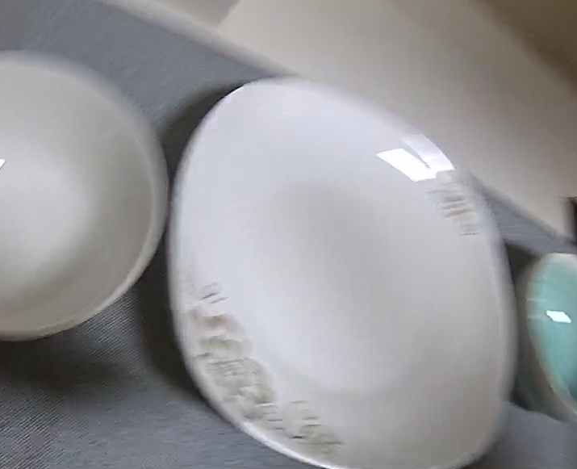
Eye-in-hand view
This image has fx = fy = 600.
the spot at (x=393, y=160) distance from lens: 0.361 m.
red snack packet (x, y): Red snack packet not found.
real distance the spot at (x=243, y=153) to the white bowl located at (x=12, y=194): 0.120 m.
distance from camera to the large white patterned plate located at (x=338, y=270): 0.329 m.
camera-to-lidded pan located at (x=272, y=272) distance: Not in view.
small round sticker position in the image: No small round sticker in view.
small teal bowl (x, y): (x=576, y=336)
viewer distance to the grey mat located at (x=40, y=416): 0.224 m.
